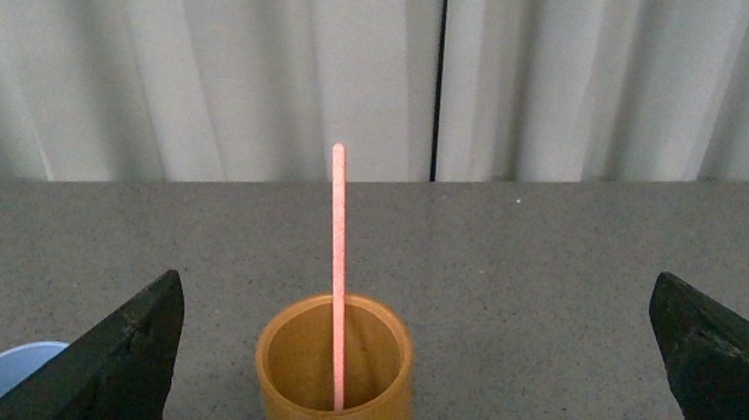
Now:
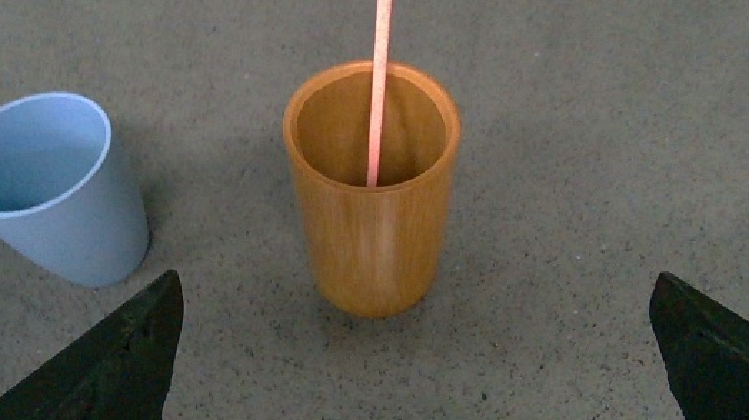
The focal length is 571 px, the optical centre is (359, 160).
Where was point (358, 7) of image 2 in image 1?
[318, 240]
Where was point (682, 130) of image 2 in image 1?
[620, 331]
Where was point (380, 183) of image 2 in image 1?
[346, 406]
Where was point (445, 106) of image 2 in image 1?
[397, 329]
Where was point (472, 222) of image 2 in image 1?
out of view
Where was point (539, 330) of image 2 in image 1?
out of view
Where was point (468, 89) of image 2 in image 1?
[423, 309]
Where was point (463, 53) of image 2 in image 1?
[416, 276]
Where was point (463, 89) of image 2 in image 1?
[419, 309]
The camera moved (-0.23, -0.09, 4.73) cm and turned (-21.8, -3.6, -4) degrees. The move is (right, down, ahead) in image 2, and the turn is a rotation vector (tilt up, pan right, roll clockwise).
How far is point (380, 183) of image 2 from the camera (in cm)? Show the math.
Match in image 1: (346, 406)
Lens distortion: small
With the camera's turn undone = (346, 406) rotated by (21.8, 3.6, 4) degrees = (373, 175)
Parallax in y = 175 - 183 = -8 px, too small to triangulate
Depth by eye ≈ 32.2 cm
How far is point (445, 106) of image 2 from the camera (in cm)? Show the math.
Match in image 1: (397, 329)
Lens distortion: small
With the camera's turn undone = (397, 329) rotated by (21.8, 3.6, 4) degrees = (427, 111)
Parallax in x = 427 - 445 = -18 px
Pixels from centre = 427 - 359 = 68 px
Depth = (focal length · move right - pixels from centre · move ahead) / parallax = (571 · (-0.23) - 68 · 4.73) / (-18) = (-131.33 - 321.64) / (-18) = -452.97 / (-18) = 25.2 cm
